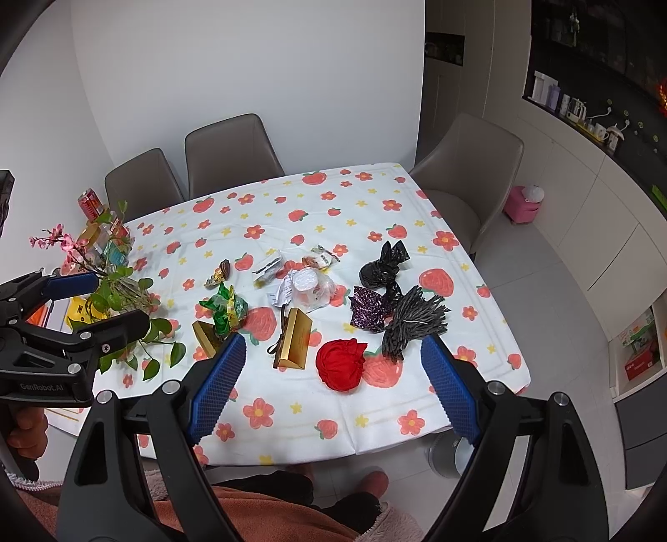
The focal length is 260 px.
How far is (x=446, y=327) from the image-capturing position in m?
0.45

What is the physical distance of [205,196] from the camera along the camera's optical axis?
789 millimetres

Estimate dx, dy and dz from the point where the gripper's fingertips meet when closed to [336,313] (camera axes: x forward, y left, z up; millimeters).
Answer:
(357, -6, -51)

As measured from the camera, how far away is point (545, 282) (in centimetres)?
131.4

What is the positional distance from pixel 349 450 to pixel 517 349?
372 mm

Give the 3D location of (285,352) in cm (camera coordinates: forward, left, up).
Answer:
(39.4, 7.7, -13.6)

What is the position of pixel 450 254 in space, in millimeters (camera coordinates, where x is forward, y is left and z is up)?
(561, -277, 31)

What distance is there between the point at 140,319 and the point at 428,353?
6.24 inches

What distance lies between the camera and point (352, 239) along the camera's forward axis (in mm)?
607

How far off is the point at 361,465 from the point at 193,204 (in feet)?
4.00

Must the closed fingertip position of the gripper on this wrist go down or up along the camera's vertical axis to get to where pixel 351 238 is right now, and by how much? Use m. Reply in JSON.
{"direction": "up", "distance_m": 0.107}

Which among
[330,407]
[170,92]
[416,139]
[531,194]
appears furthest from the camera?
[531,194]

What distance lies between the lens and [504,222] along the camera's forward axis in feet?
5.54

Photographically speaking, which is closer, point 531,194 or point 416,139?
point 416,139

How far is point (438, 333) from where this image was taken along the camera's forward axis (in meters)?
0.44

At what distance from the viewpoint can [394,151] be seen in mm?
1366

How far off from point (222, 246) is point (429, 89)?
325.1 cm

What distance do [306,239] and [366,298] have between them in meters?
0.24

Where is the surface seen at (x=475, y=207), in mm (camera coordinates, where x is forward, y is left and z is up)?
(1091, -695, 294)

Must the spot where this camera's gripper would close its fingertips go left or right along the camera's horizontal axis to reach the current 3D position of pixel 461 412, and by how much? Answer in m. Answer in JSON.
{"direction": "right", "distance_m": 0.046}

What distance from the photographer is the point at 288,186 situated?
773 millimetres

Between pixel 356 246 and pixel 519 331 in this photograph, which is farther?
pixel 519 331

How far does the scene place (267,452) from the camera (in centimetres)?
32.5

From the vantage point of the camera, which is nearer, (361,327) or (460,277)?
(361,327)

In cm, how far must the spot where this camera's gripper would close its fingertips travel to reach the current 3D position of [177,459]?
9.6

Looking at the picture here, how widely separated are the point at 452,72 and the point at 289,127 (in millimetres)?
2262

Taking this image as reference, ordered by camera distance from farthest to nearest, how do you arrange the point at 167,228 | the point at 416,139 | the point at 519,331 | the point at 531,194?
the point at 531,194 > the point at 416,139 > the point at 519,331 > the point at 167,228
